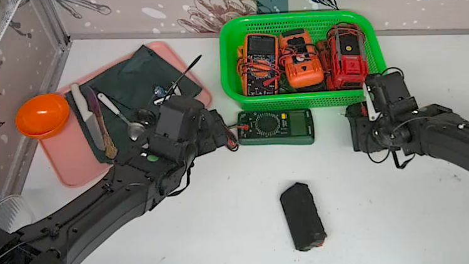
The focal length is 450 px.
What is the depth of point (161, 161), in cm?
64.6
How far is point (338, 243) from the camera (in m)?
0.873
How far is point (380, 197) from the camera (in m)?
0.925
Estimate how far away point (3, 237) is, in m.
0.450
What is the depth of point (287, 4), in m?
1.225
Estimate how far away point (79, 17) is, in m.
1.235
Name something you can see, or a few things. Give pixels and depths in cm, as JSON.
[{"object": "black rectangular case", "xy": [307, 229], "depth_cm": 87.0}, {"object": "large orange multimeter", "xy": [302, 66], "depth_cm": 104.7}, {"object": "small orange-black multimeter", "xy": [258, 55], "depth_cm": 106.8}, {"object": "orange plastic bowl", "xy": [43, 115], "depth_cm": 101.5}, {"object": "knife on cutting board", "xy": [89, 105], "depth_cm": 108.2}]
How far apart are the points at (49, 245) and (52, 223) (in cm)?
3.2
